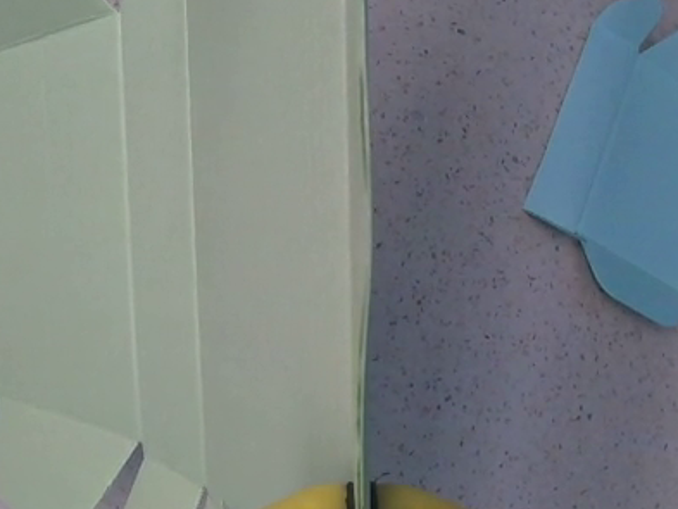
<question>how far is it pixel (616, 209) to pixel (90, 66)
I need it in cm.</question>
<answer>around 35.3 centimeters</answer>
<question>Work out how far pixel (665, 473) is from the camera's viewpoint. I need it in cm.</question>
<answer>around 44.6 centimeters</answer>
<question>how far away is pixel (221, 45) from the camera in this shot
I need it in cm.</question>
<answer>around 13.9 centimeters</answer>
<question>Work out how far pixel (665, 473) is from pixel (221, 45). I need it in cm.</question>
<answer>around 43.7 centimeters</answer>
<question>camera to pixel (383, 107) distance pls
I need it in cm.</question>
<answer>around 39.3 centimeters</answer>
